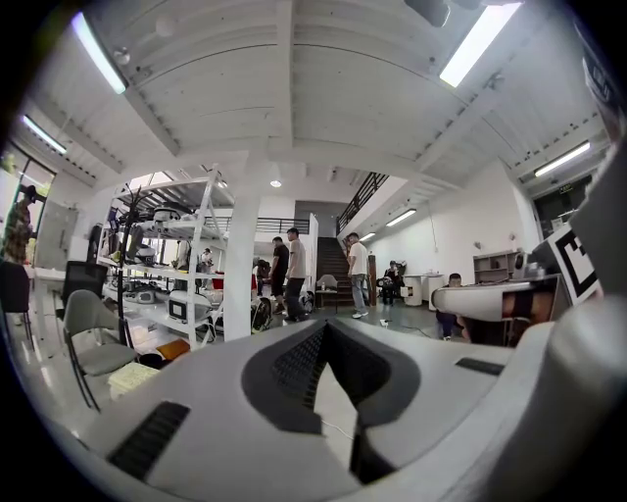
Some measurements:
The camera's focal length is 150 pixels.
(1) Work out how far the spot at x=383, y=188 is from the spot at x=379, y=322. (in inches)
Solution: Roughly 102.6 inches.
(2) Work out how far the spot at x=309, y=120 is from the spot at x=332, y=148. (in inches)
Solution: Roughly 18.5 inches.
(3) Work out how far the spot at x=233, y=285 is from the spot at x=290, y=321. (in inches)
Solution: Roughly 45.5 inches.
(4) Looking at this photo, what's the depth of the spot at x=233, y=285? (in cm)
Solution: Roughly 127.6 centimetres from the viewpoint.
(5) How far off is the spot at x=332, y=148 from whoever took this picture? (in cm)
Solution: About 169.1 centimetres from the camera.
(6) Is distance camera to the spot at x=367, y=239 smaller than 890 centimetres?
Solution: yes
